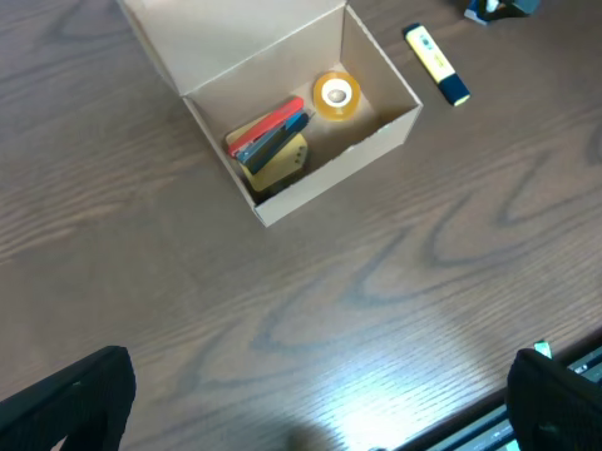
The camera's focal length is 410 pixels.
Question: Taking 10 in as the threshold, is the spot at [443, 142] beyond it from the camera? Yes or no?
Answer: Yes.

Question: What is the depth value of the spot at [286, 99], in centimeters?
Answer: 50 cm.

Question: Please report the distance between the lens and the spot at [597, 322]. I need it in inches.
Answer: 17 in.

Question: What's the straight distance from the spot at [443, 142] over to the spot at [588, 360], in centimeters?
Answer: 28 cm.

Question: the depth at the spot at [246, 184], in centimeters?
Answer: 48 cm.

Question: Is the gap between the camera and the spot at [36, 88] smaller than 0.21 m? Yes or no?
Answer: No.

